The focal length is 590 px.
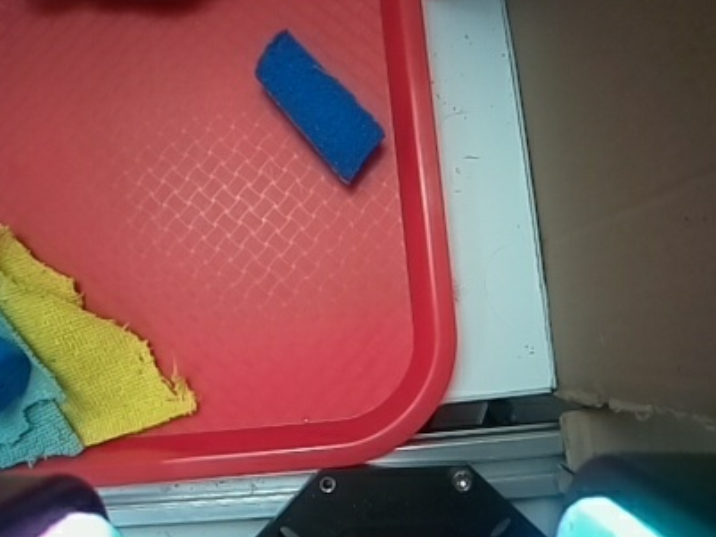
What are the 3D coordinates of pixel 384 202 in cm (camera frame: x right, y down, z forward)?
(1.3, -3.1, 27.8)

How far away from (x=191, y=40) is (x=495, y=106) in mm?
149

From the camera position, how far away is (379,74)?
28.4 centimetres

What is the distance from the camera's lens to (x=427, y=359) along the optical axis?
264 mm

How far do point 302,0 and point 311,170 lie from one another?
0.084 meters

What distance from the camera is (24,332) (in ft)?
0.804

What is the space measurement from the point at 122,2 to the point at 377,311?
194 mm

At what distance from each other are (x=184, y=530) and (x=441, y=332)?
0.150 m

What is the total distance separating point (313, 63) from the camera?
0.886ft

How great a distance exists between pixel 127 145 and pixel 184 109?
0.104 feet

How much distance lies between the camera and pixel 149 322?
264 millimetres

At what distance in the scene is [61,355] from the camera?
25.0 cm

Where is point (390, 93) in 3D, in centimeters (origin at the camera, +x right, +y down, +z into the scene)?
(1.5, -8.2, 28.2)

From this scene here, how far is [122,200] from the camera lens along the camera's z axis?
27.0cm

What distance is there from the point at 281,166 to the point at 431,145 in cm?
7.0

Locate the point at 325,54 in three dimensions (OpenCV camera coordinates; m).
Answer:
(-0.015, -0.102, 0.283)

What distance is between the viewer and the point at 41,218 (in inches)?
10.48

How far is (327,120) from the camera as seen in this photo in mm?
268
